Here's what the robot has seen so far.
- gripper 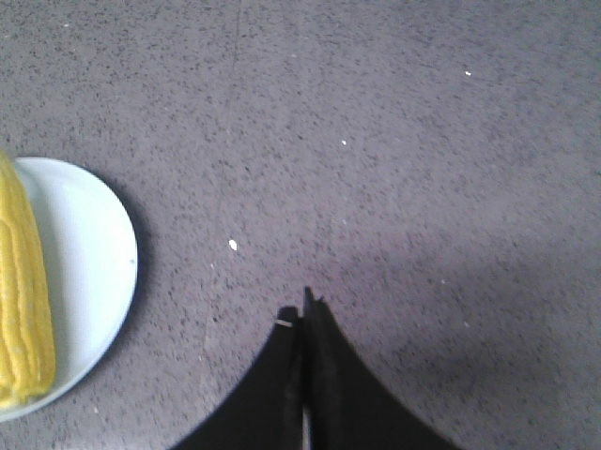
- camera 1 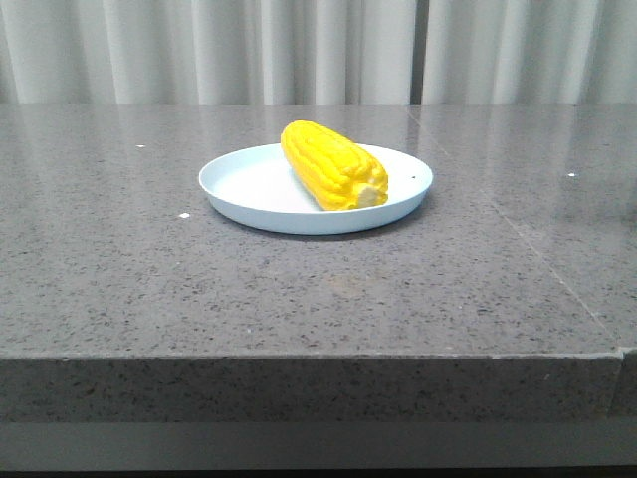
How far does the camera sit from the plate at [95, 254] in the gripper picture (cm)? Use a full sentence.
The camera sees the plate at [95, 254] in the gripper picture at a depth of 33.5 cm.
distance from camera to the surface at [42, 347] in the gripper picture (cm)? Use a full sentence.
Along the camera's viewing axis, the surface at [42, 347] in the gripper picture is 29.1 cm out.
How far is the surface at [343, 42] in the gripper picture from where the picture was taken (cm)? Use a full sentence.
From the look of it, the surface at [343, 42] in the gripper picture is 40.3 cm from the camera.
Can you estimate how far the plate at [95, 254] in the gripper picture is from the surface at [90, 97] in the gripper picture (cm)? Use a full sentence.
In the real scene, the surface at [90, 97] in the gripper picture and the plate at [95, 254] in the gripper picture are separated by 14.2 cm, point to point.
